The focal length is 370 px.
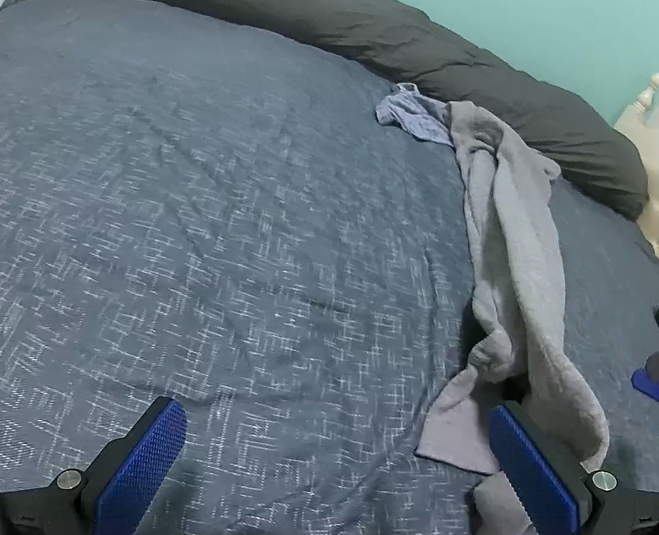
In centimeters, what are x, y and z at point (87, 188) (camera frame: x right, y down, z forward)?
(-18.4, -6.4, 23.8)

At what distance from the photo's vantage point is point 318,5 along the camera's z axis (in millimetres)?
669

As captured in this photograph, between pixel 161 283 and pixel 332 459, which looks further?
pixel 161 283

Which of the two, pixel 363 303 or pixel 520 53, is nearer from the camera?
pixel 363 303

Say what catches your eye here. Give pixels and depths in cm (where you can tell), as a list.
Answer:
- grey garment [514, 271]
- blue bedspread [125, 217]: 23.7 cm

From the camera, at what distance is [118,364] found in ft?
0.569

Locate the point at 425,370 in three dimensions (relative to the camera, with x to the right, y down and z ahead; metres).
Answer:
(0.070, 0.075, 0.260)

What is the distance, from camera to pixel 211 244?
0.255m

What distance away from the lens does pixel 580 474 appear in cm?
6.2

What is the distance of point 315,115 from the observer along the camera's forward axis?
476 mm

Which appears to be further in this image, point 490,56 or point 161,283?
point 490,56

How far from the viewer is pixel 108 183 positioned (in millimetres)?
250

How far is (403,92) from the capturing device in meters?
0.676

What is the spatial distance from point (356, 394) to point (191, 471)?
0.370 feet

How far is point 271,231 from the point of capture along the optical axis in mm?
290

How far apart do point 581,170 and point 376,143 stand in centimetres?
73.6

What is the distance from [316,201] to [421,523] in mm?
274

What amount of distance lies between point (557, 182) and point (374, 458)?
36.04 inches
